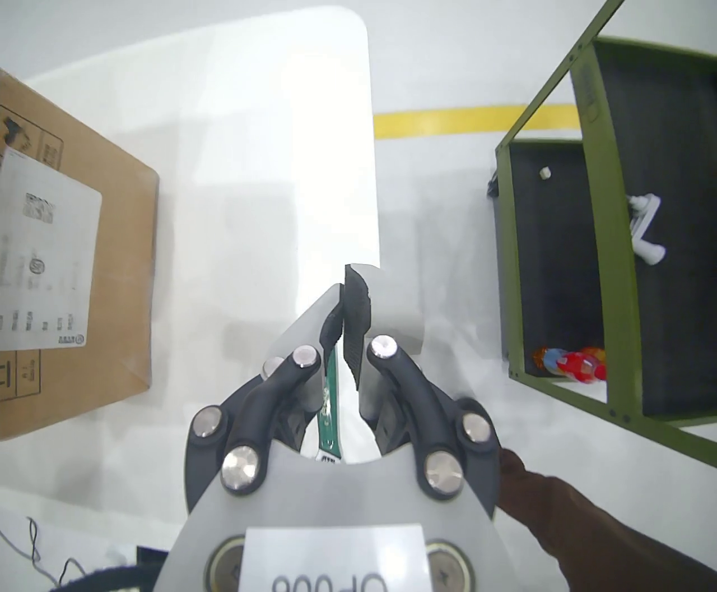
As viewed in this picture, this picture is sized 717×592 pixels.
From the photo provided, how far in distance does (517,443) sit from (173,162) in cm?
107.9

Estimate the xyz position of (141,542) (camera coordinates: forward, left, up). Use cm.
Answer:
(25.8, 21.6, -27.2)

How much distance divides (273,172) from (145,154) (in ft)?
0.511

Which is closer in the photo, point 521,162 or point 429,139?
point 521,162

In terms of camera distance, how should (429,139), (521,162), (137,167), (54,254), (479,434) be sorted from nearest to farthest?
(479,434)
(54,254)
(137,167)
(521,162)
(429,139)

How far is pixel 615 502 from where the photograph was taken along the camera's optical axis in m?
0.743

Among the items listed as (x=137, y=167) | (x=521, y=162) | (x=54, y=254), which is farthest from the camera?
(x=521, y=162)

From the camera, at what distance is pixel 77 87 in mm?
316

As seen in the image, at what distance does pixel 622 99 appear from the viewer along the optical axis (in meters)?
0.434

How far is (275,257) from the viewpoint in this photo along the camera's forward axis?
0.269 meters

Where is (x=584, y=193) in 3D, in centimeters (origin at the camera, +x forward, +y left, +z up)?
(72.4, -68.9, 26.9)

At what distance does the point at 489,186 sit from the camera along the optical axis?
0.844 metres

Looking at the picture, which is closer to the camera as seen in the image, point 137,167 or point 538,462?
point 137,167

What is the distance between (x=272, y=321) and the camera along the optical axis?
0.264m

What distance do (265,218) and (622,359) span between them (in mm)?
545

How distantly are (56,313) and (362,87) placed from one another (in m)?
0.343

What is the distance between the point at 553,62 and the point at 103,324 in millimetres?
1454

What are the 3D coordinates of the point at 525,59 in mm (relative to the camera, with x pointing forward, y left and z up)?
(892, -654, 825)

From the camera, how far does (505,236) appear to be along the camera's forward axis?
72.1 centimetres

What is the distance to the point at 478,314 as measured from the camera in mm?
833

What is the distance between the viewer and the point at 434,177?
87.9 cm

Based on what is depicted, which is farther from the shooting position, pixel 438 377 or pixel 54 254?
pixel 438 377

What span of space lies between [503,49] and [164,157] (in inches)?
48.35
